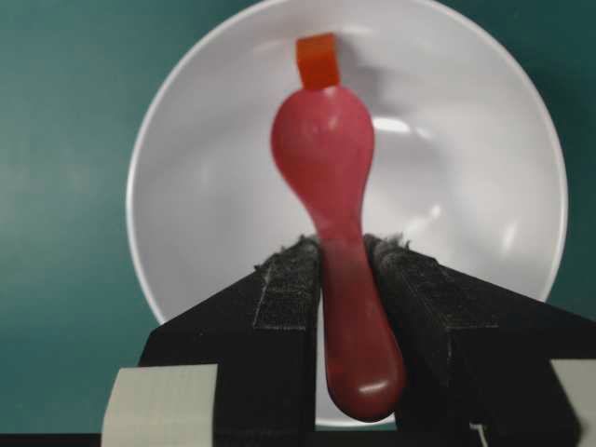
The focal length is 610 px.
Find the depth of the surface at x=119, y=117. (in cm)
30.7 centimeters from the camera.
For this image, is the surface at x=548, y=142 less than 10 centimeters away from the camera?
no
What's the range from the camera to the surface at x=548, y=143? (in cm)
About 20.8 centimeters.
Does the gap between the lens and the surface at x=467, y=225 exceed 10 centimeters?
yes
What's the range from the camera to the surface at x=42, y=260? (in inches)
Looks like 12.3 inches.
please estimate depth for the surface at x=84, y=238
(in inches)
Depth: 12.1 inches.
